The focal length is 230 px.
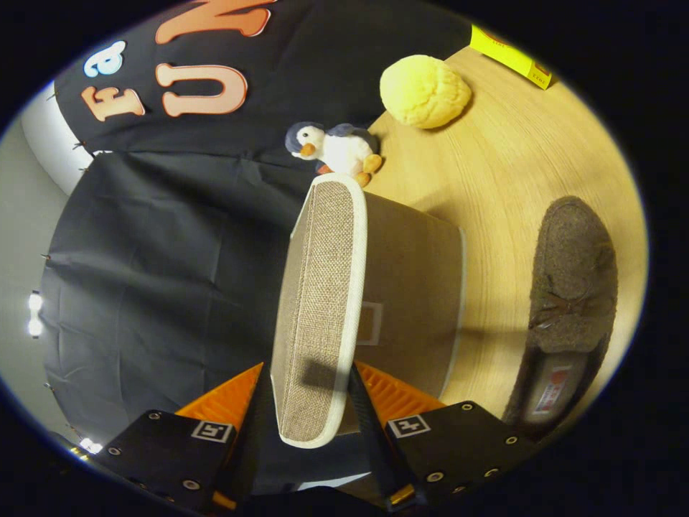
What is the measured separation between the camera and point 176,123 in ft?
1.907

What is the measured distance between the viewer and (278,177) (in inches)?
35.37

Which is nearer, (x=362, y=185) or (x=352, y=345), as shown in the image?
(x=352, y=345)

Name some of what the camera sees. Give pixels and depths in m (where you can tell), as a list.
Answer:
- yellow carton (512, 56)
- storage box (415, 287): 0.216 m
- brown fuzzy slipper (566, 287)
- wooden table (509, 165)
- yellow sponge ball (424, 92)
- plush penguin (336, 149): 0.460 m

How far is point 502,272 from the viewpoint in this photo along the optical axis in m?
0.221

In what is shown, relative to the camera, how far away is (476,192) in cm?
26.7

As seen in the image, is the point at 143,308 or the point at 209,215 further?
the point at 209,215

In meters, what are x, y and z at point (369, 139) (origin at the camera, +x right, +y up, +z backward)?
(0.067, 0.304, -0.466)

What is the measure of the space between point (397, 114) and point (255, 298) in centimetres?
77.1

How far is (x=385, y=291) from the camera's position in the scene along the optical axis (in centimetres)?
19.7

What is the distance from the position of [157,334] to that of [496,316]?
3.128ft

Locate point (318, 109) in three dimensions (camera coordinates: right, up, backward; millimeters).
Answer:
(-60, 548, -609)

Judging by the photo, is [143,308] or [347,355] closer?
[347,355]

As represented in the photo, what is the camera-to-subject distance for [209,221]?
31.37 inches

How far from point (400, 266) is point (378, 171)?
14.71 inches

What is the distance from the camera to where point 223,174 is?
2.725 feet

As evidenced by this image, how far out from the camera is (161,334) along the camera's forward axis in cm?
61.4

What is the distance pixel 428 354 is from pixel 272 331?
69.5cm
